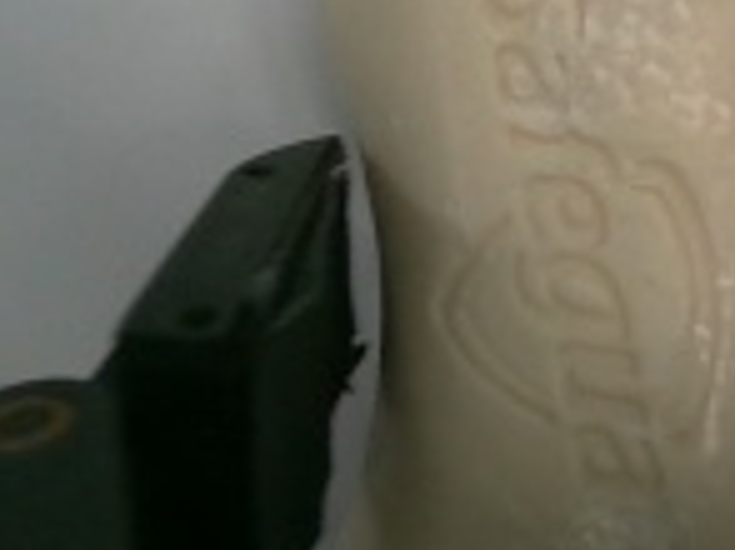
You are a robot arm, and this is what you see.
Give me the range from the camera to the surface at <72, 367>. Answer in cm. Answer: 13.2 cm
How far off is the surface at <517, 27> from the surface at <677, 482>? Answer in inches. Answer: 1.4 in
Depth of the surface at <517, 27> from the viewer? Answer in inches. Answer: 3.1 in
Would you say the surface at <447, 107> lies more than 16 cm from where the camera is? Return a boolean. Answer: False
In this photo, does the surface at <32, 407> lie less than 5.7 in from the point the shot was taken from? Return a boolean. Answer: True
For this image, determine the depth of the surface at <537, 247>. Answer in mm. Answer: 79 mm
